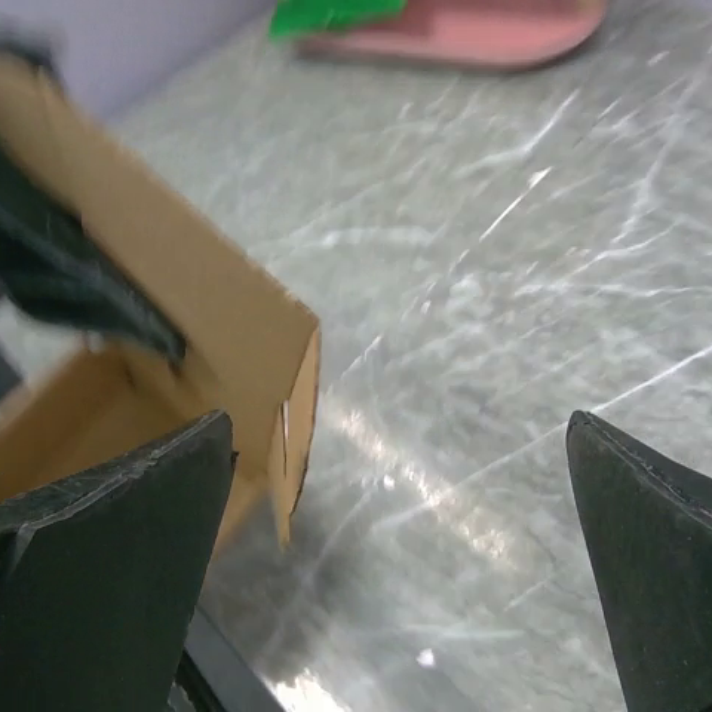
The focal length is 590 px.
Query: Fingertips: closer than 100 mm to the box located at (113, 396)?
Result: No
